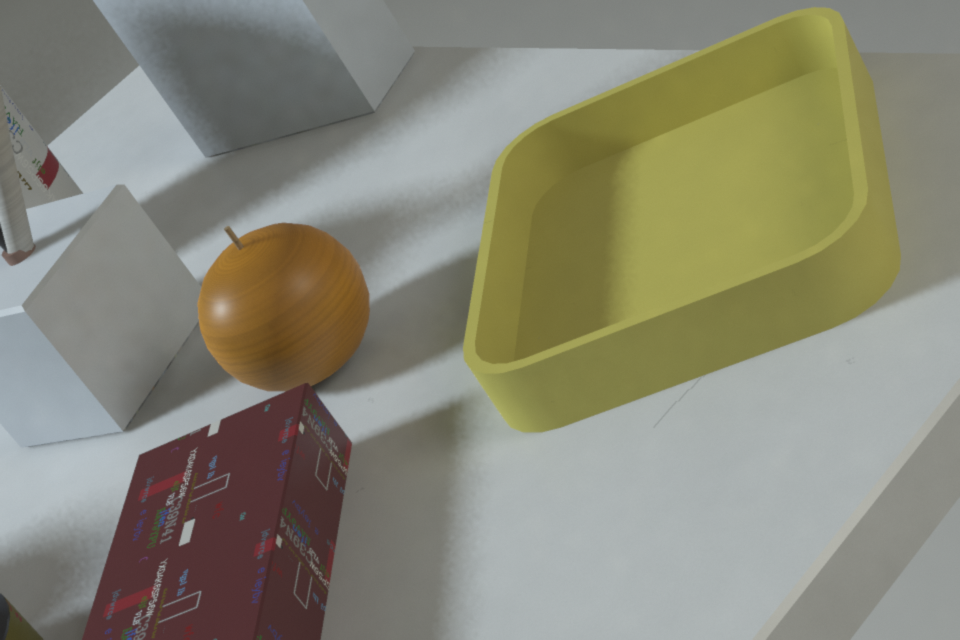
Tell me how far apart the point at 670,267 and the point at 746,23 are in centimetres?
171.5

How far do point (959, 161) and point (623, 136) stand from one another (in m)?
0.158

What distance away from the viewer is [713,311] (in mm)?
594

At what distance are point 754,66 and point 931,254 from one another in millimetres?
153

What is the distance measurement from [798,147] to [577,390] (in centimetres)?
13.8

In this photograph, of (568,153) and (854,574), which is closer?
(854,574)

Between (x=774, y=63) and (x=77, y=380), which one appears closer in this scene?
(x=774, y=63)

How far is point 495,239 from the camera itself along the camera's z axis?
0.698 meters

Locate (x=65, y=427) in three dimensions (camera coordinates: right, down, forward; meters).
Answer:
(-0.179, 0.046, 0.801)

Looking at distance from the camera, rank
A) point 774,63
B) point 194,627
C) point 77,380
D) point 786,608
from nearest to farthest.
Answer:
point 786,608, point 194,627, point 774,63, point 77,380

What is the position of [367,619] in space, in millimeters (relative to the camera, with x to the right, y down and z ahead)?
(-36, 97, 600)

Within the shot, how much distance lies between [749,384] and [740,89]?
0.176 meters

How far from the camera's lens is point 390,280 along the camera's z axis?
0.773m

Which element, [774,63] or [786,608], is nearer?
[786,608]

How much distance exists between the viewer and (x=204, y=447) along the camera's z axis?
67.3 centimetres

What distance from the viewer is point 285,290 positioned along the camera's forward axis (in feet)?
2.292

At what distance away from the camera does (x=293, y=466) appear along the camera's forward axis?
0.635 metres

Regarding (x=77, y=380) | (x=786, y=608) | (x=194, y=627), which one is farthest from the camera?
(x=77, y=380)

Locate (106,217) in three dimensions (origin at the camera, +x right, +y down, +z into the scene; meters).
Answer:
(-0.160, -0.044, 0.797)

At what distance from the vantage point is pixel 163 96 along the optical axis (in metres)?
0.964

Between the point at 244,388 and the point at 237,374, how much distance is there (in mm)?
49

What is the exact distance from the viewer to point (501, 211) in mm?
716

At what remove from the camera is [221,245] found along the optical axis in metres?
0.890
